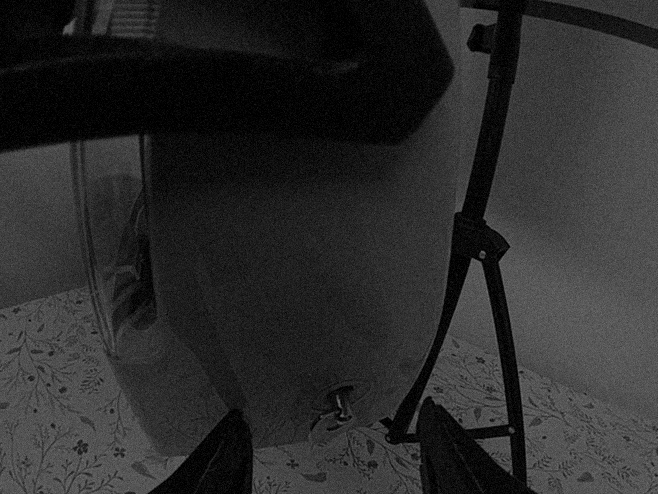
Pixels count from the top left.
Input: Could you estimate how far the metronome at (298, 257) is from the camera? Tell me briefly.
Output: It's roughly 0.063 meters from the lens.
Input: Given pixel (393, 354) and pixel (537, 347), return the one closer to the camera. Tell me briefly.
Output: Pixel (393, 354), it seems.
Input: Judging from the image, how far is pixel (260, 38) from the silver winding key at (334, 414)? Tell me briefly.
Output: approx 0.098 meters
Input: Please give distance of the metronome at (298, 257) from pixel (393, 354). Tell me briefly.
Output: Estimated: 0.044 meters.
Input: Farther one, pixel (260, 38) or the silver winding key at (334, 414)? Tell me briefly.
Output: That's the silver winding key at (334, 414).
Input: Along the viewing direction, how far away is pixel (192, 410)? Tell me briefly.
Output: Pixel (192, 410) sits about 0.080 meters away.
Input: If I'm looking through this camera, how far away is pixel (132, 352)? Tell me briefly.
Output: It's 0.064 meters away.
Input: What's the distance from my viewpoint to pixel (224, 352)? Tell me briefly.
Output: Approximately 0.072 meters.
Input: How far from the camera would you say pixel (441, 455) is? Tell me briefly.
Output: Roughly 0.074 meters from the viewpoint.
